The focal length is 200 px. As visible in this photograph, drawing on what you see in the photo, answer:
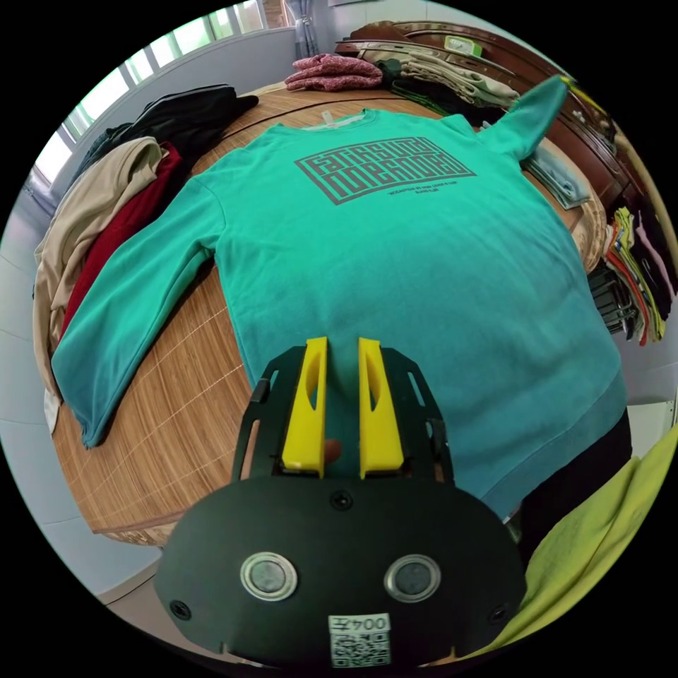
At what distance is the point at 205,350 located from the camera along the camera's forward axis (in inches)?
7.36

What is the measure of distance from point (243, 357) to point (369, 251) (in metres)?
0.163

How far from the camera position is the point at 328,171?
0.751 feet

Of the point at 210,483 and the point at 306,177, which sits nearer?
the point at 210,483

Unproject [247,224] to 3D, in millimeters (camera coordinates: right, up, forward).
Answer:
(-120, 154, 210)

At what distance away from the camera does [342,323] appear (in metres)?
0.176

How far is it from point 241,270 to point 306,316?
0.097m

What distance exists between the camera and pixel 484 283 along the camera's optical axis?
17.8 centimetres

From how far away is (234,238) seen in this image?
0.201 m

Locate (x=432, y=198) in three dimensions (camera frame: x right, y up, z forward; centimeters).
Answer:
(12.4, 19.9, 20.9)

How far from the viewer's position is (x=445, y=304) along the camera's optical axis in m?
0.175

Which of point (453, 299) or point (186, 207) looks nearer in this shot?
point (453, 299)

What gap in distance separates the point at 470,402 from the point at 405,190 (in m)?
0.271

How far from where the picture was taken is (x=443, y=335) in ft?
0.553

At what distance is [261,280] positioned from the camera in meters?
0.190

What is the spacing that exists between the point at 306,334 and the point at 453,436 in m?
0.166

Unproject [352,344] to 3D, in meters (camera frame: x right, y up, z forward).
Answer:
(0.010, 0.001, 0.174)

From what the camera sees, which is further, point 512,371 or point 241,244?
point 241,244

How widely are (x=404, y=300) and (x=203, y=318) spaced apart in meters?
0.219

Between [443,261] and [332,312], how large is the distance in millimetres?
131

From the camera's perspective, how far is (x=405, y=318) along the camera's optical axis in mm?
174
